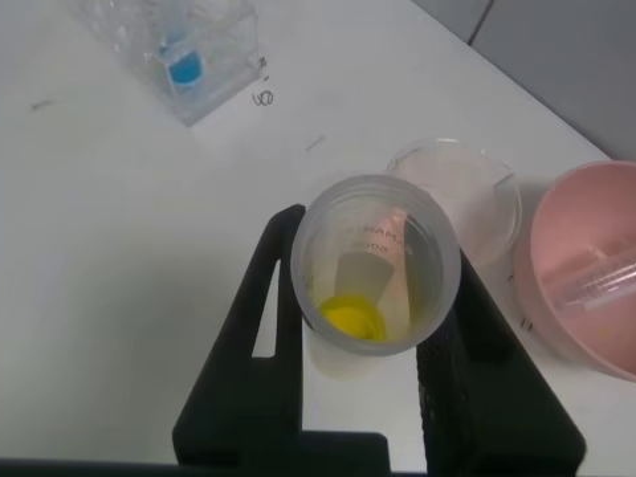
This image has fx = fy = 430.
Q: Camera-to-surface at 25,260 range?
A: 31.4 cm
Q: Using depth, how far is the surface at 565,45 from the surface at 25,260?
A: 45.5 cm
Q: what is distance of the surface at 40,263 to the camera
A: 31.4 cm
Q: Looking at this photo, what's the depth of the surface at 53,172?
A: 34.0 cm
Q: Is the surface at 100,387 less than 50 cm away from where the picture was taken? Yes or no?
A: Yes
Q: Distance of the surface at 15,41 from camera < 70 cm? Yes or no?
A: Yes
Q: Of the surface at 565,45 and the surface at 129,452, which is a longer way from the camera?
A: The surface at 565,45
